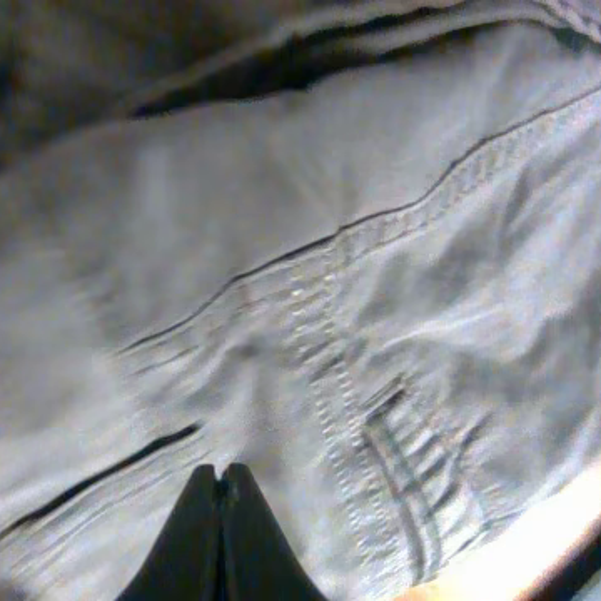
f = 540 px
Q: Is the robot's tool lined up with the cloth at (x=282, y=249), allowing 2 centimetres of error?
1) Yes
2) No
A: 2)
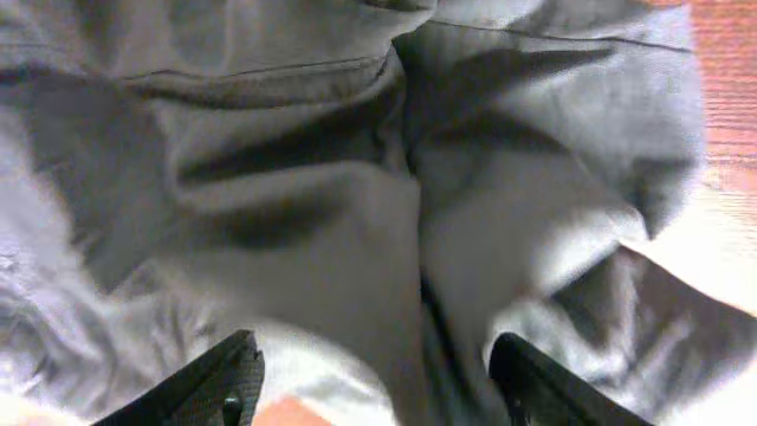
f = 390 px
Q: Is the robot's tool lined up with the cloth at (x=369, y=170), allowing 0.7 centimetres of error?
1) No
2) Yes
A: 1)
